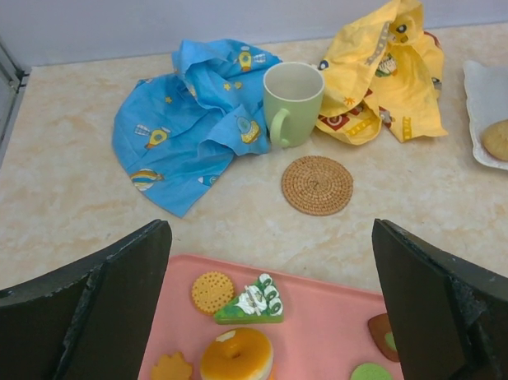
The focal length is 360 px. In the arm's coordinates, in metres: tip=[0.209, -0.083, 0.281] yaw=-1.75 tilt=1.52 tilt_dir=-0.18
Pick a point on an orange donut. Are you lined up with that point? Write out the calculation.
Orange donut: pixel (239, 354)
Where the gripper would land if lowered straight down: (266, 349)
Offset right in the picture ≈ -0.025 m
Offset up in the picture ≈ -0.003 m
Picture right, in the arm's axes = (cos(yaw), sin(yaw)) = (cos(-1.75), sin(-1.75)) = (-0.178, -0.984)
Picture up, in the arm's axes = (-sin(yaw), cos(yaw)) = (0.984, -0.178)
Move = offset right · picture right + offset up · picture up = -0.025 · (-0.178, -0.984) + (-0.003) · (0.984, -0.178) = (0.001, 0.025) m
Target = tip + move = (0.209, -0.083) + (0.001, 0.025) = (0.210, -0.058) m
Length of the move = √(0.001² + 0.025²) = 0.025 m
Lined up (within 0.02 m)? 0.025 ≥ 0.02, so no
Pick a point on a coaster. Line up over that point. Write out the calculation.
Coaster: pixel (316, 178)
Where the gripper would land if lowered straight down: (266, 349)
Offset right in the picture ≈ 0.068 m
Offset up in the picture ≈ 0.229 m
Picture right, in the arm's axes = (cos(yaw), sin(yaw)) = (cos(-1.75), sin(-1.75)) = (-0.178, -0.984)
Picture up, in the arm's axes = (-sin(yaw), cos(yaw)) = (0.984, -0.178)
Move = offset right · picture right + offset up · picture up = 0.068 · (-0.178, -0.984) + 0.229 · (0.984, -0.178) = (0.213, -0.108) m
Target = tip + move = (0.209, -0.083) + (0.213, -0.108) = (0.422, -0.191) m
Length of the move = √(0.213² + (-0.108)²) = 0.239 m
Lined up to begin with (within 0.02 m)? 0.239 ≥ 0.02, so no
